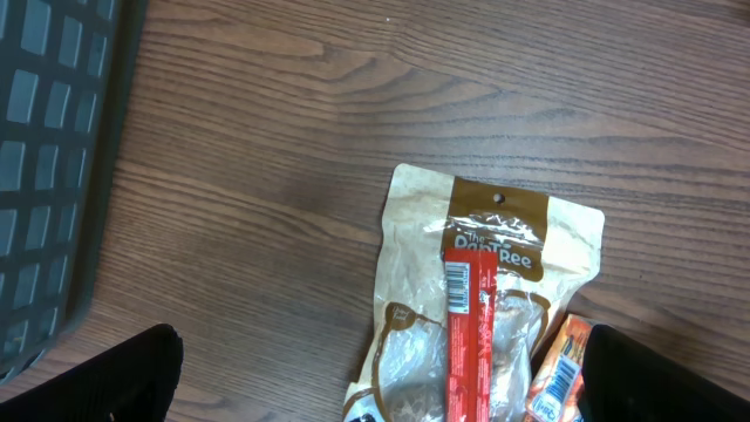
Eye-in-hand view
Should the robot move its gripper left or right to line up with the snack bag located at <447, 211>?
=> right
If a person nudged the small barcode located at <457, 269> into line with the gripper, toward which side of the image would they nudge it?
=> left
